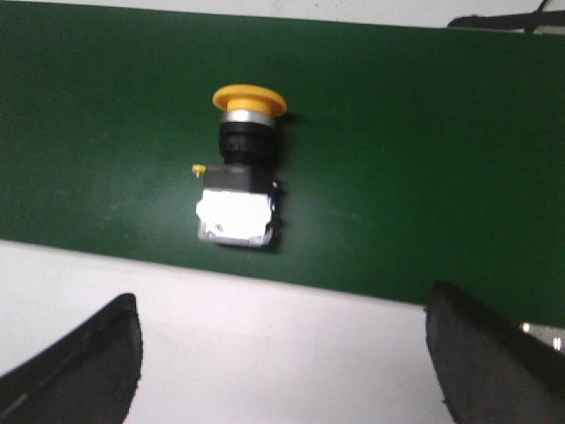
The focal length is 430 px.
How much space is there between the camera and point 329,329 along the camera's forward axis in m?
0.28

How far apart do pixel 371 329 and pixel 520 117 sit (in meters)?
0.15

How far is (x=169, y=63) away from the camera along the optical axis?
0.25 meters

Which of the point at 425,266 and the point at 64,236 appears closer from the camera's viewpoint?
the point at 425,266

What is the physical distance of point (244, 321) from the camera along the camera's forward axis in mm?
289

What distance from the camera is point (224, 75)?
24.3cm

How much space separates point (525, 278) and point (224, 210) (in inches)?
5.80

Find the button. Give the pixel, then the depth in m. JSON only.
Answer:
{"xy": [240, 169], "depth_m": 0.211}

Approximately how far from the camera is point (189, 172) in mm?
235

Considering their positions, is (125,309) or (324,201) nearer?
(125,309)

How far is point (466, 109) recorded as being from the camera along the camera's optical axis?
22.6 cm

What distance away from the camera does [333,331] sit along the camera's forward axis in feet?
0.92

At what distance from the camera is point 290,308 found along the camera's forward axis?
288mm

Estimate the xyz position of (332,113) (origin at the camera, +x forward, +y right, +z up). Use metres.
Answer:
(0.233, 0.025, 0.048)

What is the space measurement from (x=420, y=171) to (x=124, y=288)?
0.21 meters

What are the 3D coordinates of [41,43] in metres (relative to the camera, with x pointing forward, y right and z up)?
(0.258, -0.145, 0.094)

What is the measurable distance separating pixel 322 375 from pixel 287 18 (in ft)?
0.71
